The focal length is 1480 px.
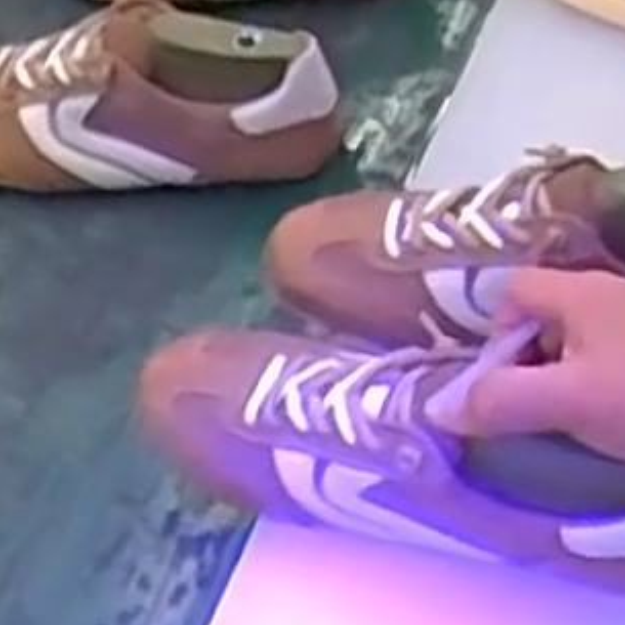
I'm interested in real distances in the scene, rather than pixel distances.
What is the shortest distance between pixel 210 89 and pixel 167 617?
30.3 centimetres

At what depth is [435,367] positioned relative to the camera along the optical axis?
61.6cm

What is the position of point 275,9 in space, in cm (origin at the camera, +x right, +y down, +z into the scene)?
(-2.4, -19.9, 96.5)

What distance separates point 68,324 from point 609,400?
14.41 inches

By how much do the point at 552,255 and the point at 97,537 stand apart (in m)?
0.27

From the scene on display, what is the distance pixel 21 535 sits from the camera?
0.76m

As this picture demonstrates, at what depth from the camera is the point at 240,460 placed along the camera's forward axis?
65.2 cm

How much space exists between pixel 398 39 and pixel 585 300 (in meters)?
0.41

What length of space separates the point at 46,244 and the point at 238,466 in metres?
0.27

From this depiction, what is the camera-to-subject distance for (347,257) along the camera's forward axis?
70.6 cm

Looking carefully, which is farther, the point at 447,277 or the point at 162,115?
the point at 162,115

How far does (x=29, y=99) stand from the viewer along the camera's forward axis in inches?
34.24

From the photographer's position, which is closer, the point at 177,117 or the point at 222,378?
the point at 222,378

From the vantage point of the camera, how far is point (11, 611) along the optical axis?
73.1 cm

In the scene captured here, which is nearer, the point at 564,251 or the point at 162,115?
the point at 564,251

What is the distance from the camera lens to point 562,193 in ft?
2.20

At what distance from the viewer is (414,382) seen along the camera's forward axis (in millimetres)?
610

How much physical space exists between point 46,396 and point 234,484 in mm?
173

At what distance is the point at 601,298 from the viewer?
57.9cm

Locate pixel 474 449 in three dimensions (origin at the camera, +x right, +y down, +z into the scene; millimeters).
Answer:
(65, 55, 587)

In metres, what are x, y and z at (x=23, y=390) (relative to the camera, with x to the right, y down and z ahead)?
(-0.152, 0.041, 0.803)
